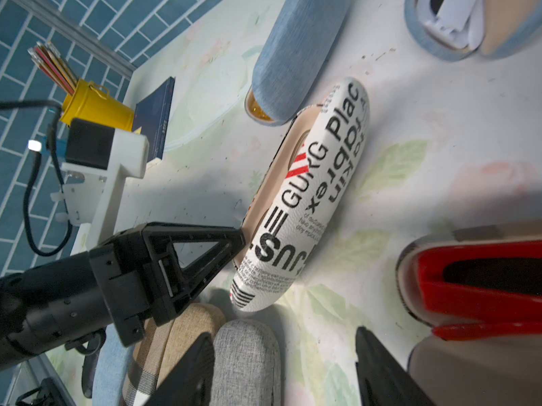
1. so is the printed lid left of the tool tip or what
No.
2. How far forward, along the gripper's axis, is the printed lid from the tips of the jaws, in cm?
6.8 cm.
